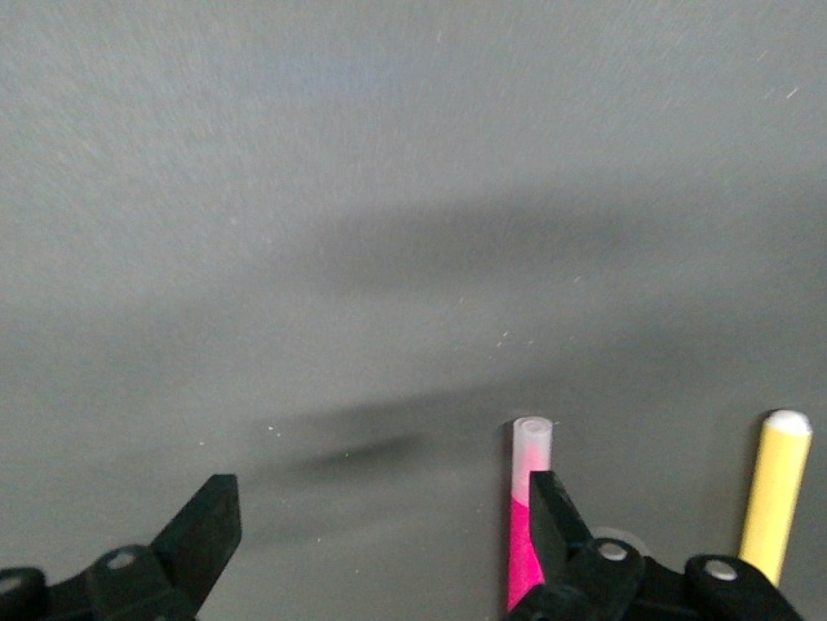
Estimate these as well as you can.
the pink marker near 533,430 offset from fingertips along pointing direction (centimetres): 4.9
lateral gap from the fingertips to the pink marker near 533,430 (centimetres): right 5.9
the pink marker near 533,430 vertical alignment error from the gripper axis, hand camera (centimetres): up 1.0
